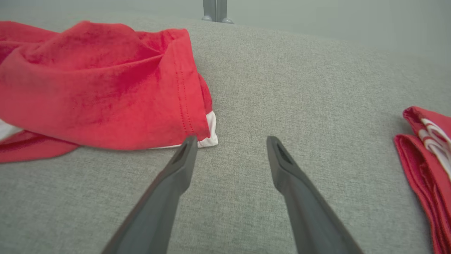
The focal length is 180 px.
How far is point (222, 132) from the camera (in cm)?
16.1
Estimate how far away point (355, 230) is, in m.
0.12
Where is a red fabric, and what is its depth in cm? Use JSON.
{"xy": [104, 88], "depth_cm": 13.1}
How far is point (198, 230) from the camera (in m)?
0.12
